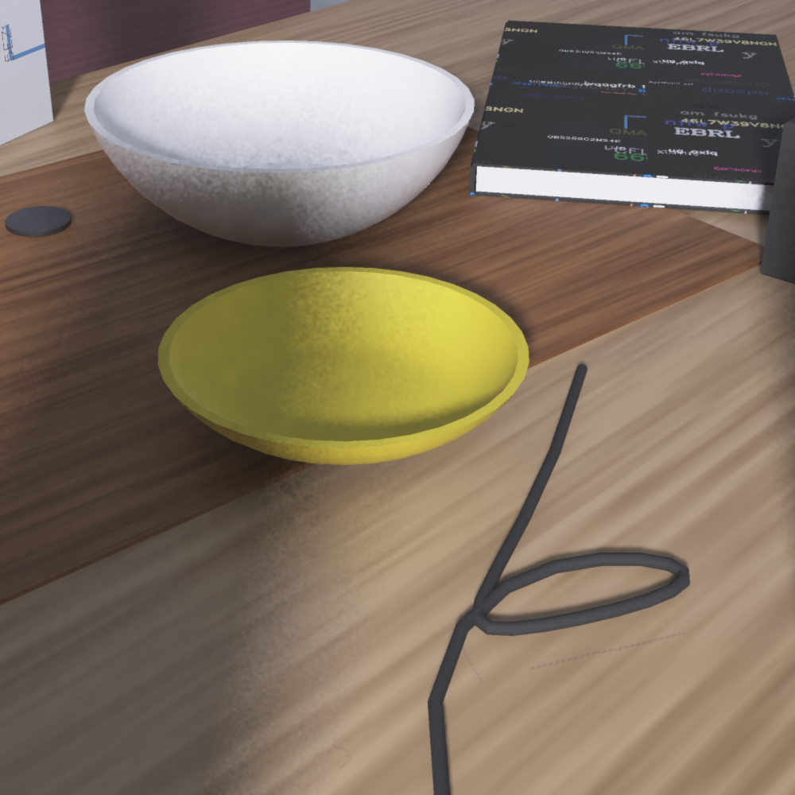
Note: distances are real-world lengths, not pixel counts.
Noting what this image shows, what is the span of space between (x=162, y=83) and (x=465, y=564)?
26.9 centimetres

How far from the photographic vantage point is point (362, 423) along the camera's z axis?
39.5 centimetres

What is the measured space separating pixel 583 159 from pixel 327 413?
19.1cm

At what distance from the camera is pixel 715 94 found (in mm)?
606

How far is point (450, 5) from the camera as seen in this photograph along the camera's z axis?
764 mm

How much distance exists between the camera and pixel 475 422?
1.209 feet

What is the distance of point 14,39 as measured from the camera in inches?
22.51

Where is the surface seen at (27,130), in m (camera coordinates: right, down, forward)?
(-0.151, -0.109, 0.592)

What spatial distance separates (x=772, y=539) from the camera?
0.361 meters

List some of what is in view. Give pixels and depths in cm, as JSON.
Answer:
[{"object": "book", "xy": [634, 118], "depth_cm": 58.0}, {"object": "bowl", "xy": [278, 129], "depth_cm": 55.9}]

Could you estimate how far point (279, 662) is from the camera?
31.9 centimetres

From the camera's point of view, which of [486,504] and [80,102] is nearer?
[486,504]

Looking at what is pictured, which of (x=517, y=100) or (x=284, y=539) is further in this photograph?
(x=517, y=100)

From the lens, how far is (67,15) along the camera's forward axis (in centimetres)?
100.7

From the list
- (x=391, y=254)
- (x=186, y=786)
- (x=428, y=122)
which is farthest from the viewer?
(x=428, y=122)

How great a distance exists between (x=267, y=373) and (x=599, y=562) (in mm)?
120

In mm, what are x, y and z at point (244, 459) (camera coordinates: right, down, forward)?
(-41, 17, 386)

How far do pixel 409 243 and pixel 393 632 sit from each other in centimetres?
20.6
